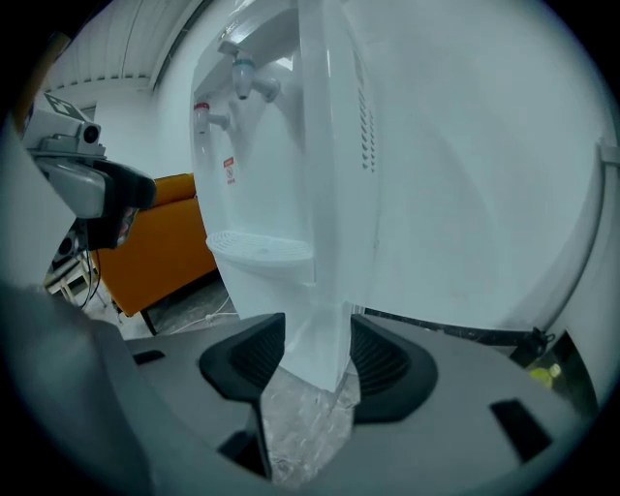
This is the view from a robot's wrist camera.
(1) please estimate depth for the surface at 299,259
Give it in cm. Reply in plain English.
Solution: The z-distance from the camera to the surface at 299,259 is 15.1 cm.
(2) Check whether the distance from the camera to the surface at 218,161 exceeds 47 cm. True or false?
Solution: False
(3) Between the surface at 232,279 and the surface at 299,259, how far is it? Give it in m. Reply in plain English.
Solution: In the real scene, the surface at 299,259 and the surface at 232,279 are separated by 0.238 m, point to point.
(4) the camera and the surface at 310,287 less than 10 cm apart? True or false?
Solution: False
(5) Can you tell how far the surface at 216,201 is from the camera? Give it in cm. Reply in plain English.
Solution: The camera sees the surface at 216,201 at a depth of 25.2 cm.
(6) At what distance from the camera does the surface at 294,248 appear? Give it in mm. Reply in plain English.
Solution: The surface at 294,248 is at a depth of 174 mm.
